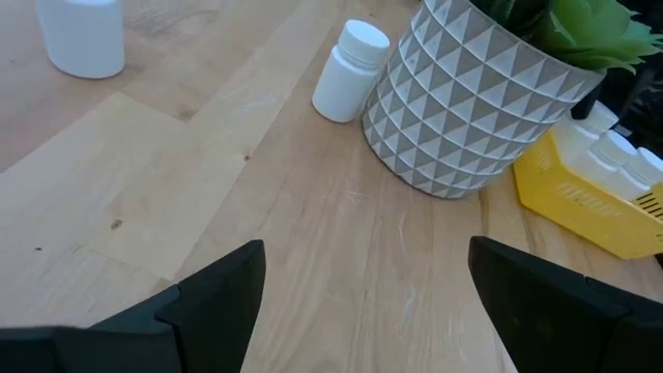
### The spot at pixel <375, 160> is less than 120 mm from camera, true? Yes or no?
no

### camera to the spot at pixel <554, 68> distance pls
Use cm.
about 18.5 cm

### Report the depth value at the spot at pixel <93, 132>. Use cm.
about 18.8 cm

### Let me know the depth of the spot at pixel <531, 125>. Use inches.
about 8.5 in

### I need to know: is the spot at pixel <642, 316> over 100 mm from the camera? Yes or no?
no

